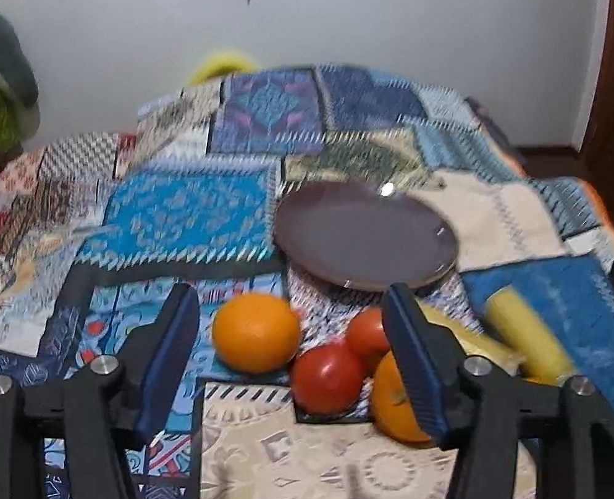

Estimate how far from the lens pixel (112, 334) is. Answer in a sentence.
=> The z-distance from the camera to pixel (112, 334) is 29.5 centimeters.
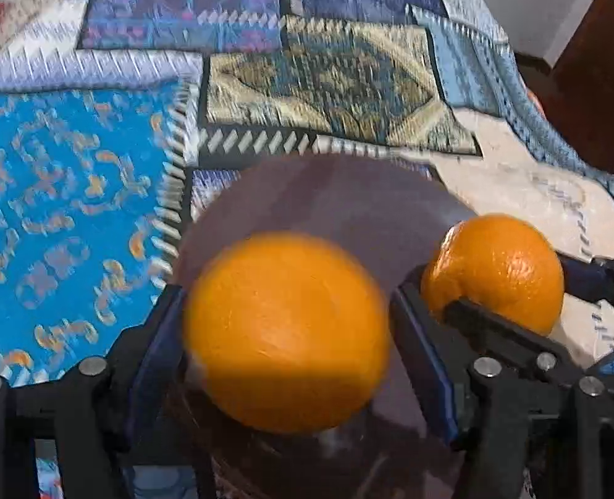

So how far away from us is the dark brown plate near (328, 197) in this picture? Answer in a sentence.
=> From the viewpoint of this photo, the dark brown plate near (328, 197) is 20.5 centimeters away.
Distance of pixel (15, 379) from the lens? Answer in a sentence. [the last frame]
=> Relative to the camera, pixel (15, 379) sits at a depth of 12.5 centimeters.
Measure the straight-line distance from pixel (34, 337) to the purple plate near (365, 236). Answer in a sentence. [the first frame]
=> A string stretched from pixel (34, 337) to the purple plate near (365, 236) would measure 34.8 centimeters.
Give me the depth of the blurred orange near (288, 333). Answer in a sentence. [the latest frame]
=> The estimated depth of the blurred orange near (288, 333) from the camera is 8.9 centimeters.
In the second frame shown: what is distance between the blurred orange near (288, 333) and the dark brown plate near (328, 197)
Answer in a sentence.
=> The direct distance between the blurred orange near (288, 333) and the dark brown plate near (328, 197) works out to 12.7 centimeters.
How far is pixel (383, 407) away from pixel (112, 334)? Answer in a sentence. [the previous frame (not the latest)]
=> distance from pixel (383, 407) to pixel (112, 334) is roughly 22.9 centimeters
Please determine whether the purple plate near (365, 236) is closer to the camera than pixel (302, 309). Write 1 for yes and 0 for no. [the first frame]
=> 0
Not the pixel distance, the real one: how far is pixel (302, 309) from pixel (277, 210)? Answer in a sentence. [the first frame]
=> The distance from pixel (302, 309) to pixel (277, 210) is 12.2 centimeters.
